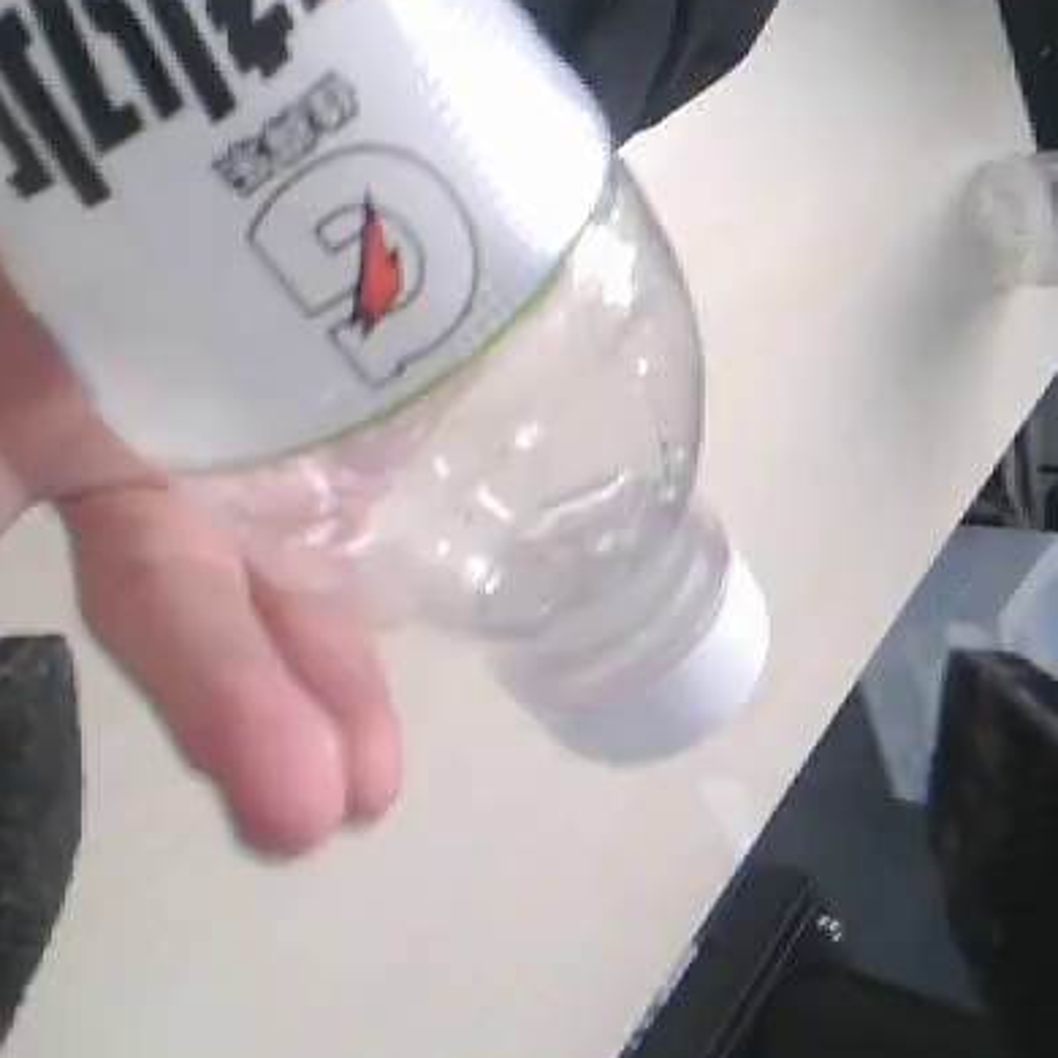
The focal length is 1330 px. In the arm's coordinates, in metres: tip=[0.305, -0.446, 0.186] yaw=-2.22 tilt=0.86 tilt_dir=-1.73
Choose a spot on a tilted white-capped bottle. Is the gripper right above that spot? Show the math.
Tilted white-capped bottle: pixel (275, 147)
Where the gripper would land: (207, 658)
Error right in the image ≈ -0.022 m (measured in the arm's xy plane; from this camera angle, the point appears right of the landing spot)
Error up in the image ≈ 0.051 m
Image right, in the arm's axes = (cos(yaw), sin(yaw)) = (cos(-2.22), sin(-2.22)) = (-0.605, -0.797)
Image up, in the arm's axes = (-sin(yaw), cos(yaw)) = (0.797, -0.605)
Move = error right · image right + error up · image up = -0.022 · (-0.605, -0.797) + 0.051 · (0.797, -0.605) = (0.054, -0.013) m
New position = tip + move = (0.305, -0.446) + (0.054, -0.013) = (0.359, -0.459) m
Length of the move = √(0.054² + (-0.013)²) = 0.056 m
Lined up (within 0.02 m)? 0.056 ≥ 0.02, so no
